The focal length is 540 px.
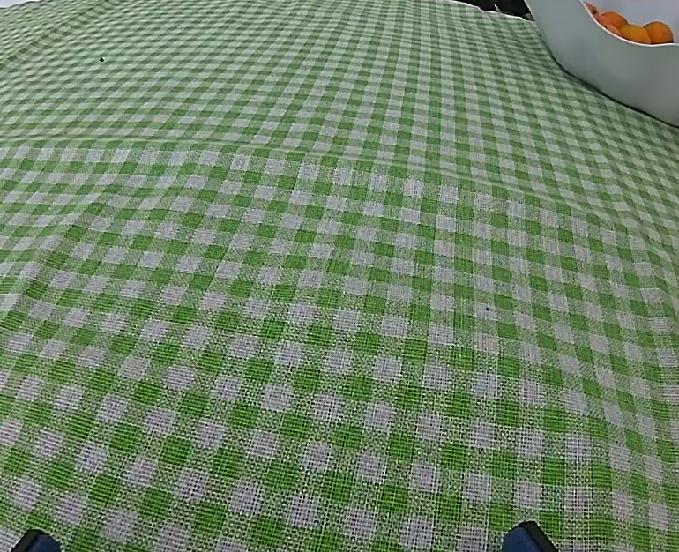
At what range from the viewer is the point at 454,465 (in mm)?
127

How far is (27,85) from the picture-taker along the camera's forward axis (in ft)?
0.95

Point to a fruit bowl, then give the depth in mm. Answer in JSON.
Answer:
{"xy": [631, 58], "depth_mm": 269}

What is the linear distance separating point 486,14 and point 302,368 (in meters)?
0.42

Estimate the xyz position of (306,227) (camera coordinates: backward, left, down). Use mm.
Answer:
(-191, 11, -17)

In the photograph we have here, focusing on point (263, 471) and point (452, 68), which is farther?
point (452, 68)

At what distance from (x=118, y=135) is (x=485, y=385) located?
19.7 cm

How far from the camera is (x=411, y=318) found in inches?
6.38

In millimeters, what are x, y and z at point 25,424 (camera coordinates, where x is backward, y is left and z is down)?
(-125, 85, 38)

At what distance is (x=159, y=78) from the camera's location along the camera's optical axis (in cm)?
28.8

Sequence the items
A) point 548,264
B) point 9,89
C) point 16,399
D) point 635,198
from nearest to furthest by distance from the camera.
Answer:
point 16,399 → point 548,264 → point 635,198 → point 9,89

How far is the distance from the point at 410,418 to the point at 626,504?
0.07 meters

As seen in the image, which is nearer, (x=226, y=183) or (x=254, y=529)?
(x=254, y=529)

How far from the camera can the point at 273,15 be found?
38.0 cm

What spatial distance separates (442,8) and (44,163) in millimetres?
357

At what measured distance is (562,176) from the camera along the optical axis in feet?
0.77

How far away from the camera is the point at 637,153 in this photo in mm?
267

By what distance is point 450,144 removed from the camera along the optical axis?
0.798ft
